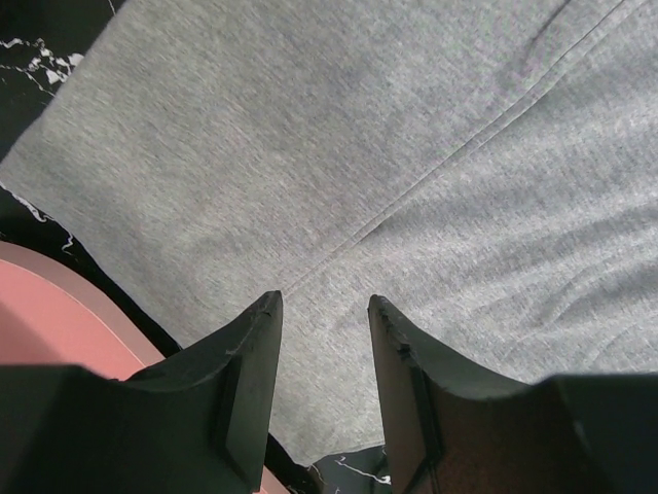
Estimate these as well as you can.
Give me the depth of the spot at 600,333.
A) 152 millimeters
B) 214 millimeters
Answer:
B) 214 millimeters
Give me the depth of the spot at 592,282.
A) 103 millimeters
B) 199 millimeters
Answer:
B) 199 millimeters
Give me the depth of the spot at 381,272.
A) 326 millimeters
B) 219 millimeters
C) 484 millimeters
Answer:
B) 219 millimeters
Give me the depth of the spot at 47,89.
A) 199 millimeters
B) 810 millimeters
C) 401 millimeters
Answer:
A) 199 millimeters
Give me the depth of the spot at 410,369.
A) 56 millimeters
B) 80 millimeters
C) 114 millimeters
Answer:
B) 80 millimeters
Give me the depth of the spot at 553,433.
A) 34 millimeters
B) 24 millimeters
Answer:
A) 34 millimeters
